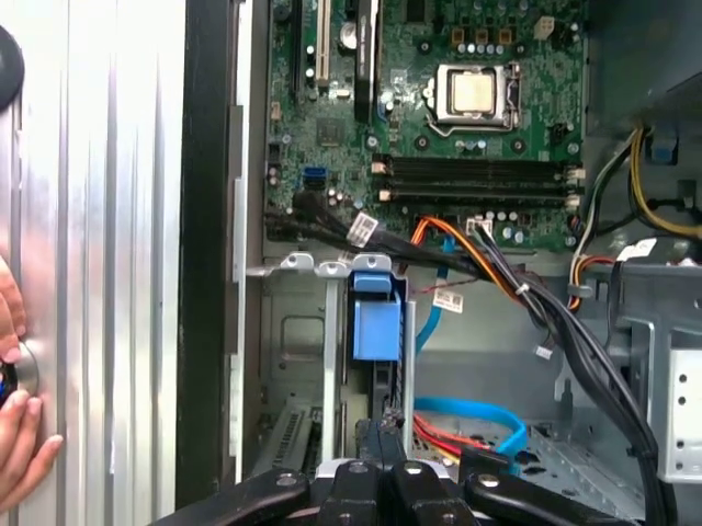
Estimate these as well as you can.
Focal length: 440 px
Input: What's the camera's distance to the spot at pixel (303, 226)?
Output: Depth: 0.29 metres.
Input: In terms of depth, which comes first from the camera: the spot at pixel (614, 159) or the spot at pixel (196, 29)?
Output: Looks like the spot at pixel (196, 29).
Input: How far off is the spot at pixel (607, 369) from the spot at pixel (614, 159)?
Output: It's about 0.17 metres.
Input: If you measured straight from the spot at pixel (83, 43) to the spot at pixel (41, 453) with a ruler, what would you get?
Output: Approximately 0.34 metres.
